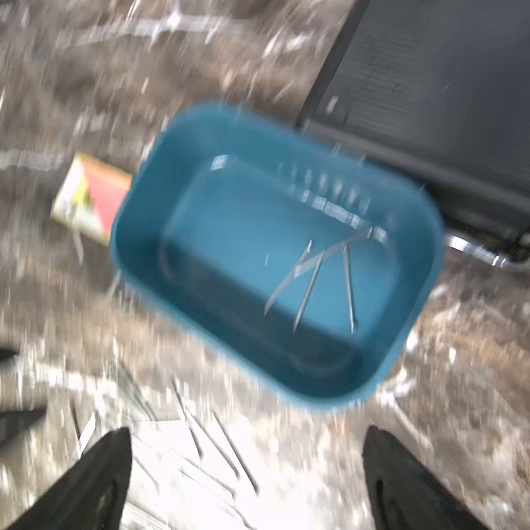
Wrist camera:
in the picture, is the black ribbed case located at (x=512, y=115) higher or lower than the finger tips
higher
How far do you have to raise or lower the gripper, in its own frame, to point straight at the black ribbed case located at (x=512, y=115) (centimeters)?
8.7 up
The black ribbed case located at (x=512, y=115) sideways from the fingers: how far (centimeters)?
18.0 right
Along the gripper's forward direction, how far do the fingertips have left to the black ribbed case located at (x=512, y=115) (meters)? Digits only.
0.163
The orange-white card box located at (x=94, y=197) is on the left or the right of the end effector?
left
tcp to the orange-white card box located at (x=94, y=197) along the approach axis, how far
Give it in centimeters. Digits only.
26.4
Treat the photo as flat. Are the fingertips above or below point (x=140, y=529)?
above
